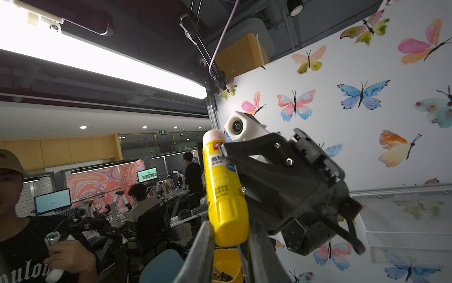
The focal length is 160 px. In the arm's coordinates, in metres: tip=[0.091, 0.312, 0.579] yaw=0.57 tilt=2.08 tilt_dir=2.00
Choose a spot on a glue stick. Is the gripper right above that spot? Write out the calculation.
Glue stick: pixel (228, 208)
Spot straight below the gripper: (228, 230)
Gap right in the image ≈ 0.004 m
Gap up in the image ≈ -0.005 m (as if seen from straight overhead; perspective puts the point's pixel above the landing spot)
Image right, in the arm's axes = (cos(yaw), sin(yaw)) = (cos(0.57), sin(0.57)) = (0.842, 0.540)
Image up, in the arm's axes = (-sin(yaw), cos(yaw)) = (-0.540, 0.842)
Move = gap right * image right + gap up * image up = 0.004 * (0.842, 0.540) + (-0.005) * (-0.540, 0.842) = (0.006, -0.002) m
New position = tip + move = (0.091, 0.312) + (0.006, -0.002) = (0.097, 0.310) m
Distance to move = sqrt(0.006^2 + (-0.002)^2) = 0.006 m
Lined up (within 0.02 m)? 0.006 < 0.02, so yes
